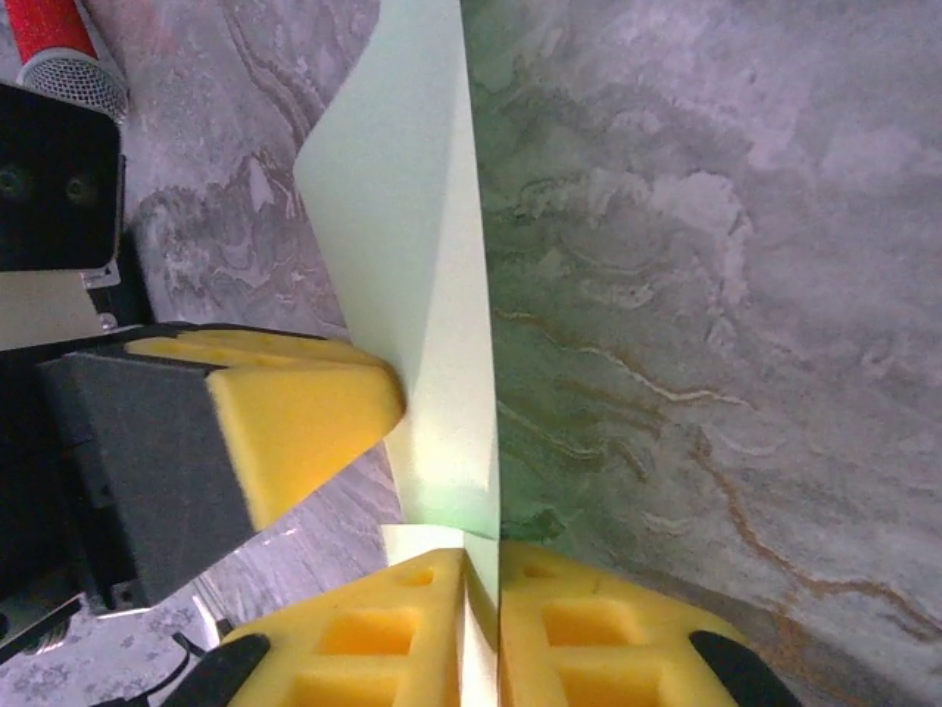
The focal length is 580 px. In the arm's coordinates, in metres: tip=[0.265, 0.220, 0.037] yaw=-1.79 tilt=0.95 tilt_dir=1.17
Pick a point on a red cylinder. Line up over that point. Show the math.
Red cylinder: at (56, 28)
Where the gripper would land: (577, 523)
Error right in the image ≈ -0.382 m
Error up in the image ≈ 0.152 m
Image right, in the arm's axes = (cos(yaw), sin(yaw)) = (cos(-1.79), sin(-1.79)) = (-0.217, -0.976)
Image up, in the arm's axes = (-sin(yaw), cos(yaw)) = (0.976, -0.217)
Move = error right · image right + error up · image up = -0.382 · (-0.217, -0.976) + 0.152 · (0.976, -0.217) = (0.231, 0.340) m
New position = tip + move = (0.265, 0.220) + (0.231, 0.340) = (0.496, 0.560) m
Length of the move = √(0.231² + 0.340²) = 0.411 m
Lined up before moving (within 0.02 m)? 0.411 ≥ 0.02, so no
